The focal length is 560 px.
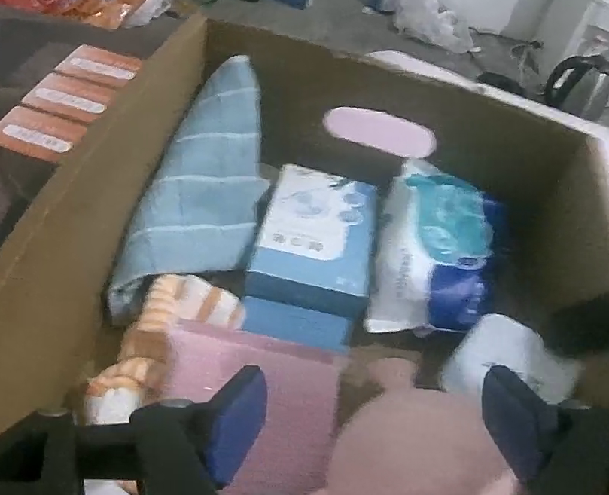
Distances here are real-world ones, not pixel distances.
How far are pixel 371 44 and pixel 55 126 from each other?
121.4 cm

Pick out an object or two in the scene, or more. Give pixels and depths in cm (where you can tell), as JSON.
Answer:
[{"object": "orange striped cloth", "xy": [189, 304], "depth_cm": 29.2}, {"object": "cardboard box", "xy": [16, 276], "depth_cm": 21.4}, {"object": "light blue tissue pack", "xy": [312, 237], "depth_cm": 36.3}, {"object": "white pack", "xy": [509, 358]}, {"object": "pink folded cloth", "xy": [287, 388], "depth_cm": 26.4}, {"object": "blue-and-white wipes pack", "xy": [436, 252], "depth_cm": 35.1}]

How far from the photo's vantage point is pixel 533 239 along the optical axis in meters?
0.383

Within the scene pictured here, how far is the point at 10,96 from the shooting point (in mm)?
512

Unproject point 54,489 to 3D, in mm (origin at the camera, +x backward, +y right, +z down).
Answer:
(-70, -37, 34)

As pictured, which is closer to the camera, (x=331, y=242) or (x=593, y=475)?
(x=593, y=475)

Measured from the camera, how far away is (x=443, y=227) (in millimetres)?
362

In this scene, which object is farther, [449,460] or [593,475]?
[449,460]

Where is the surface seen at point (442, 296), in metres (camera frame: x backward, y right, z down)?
(-0.331, 0.082, 0.030)

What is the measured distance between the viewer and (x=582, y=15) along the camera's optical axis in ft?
4.647

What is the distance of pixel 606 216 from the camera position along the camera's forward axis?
298 millimetres

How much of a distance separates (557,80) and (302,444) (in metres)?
1.488

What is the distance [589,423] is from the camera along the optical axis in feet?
0.291

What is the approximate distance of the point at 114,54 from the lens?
1.921 ft

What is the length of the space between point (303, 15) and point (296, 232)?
1.382 m

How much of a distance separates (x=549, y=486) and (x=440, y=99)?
33.3 cm

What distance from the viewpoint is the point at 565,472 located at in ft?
0.238
